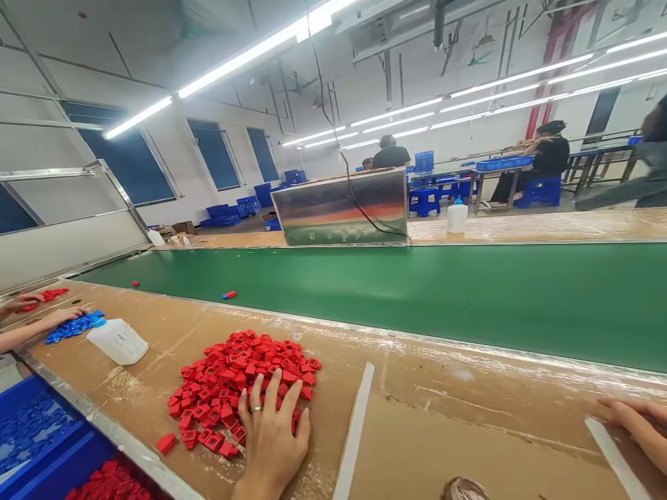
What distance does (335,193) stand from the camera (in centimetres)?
101.8

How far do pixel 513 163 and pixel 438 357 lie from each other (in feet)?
13.570

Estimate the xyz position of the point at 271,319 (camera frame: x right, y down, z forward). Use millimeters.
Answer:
(-181, 270, 617)

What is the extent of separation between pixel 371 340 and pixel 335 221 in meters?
0.731

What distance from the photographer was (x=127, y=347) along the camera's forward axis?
17.88 inches

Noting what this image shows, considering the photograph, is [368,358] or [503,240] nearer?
[368,358]

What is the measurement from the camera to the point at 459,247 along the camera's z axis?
4.526ft

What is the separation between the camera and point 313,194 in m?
1.033

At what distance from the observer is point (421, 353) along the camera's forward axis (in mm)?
490

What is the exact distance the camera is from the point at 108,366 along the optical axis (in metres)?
0.485

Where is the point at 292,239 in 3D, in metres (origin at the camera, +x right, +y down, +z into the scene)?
(-0.227, -0.080, 1.207)

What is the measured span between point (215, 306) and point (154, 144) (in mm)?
7116

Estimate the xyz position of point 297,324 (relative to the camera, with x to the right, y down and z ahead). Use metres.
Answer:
(-0.099, 0.268, 0.588)

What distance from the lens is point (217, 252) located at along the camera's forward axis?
4.638ft

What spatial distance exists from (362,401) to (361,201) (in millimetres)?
872

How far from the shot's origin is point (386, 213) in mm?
1038

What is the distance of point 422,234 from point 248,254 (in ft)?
3.032

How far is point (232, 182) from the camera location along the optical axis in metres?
7.314

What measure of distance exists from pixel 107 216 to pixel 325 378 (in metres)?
4.160
